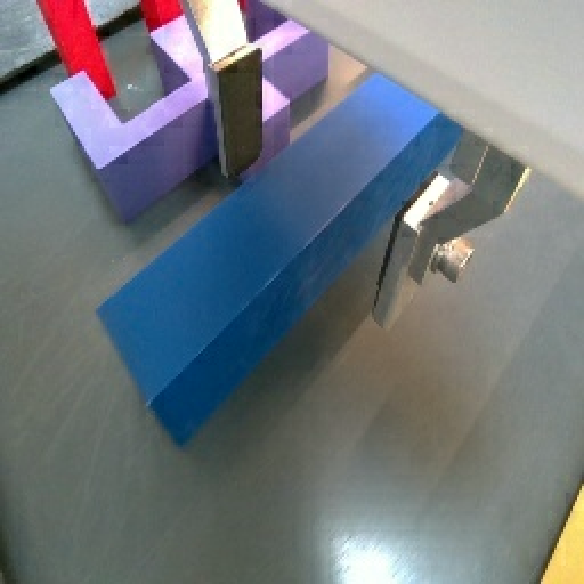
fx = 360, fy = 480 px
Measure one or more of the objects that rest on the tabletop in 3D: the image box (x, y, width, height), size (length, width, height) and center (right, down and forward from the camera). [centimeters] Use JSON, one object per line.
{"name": "blue rectangular block", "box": [98, 75, 363, 368], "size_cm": [18.1, 3.9, 3.7], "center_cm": [1.1, -2.4, 16.7]}

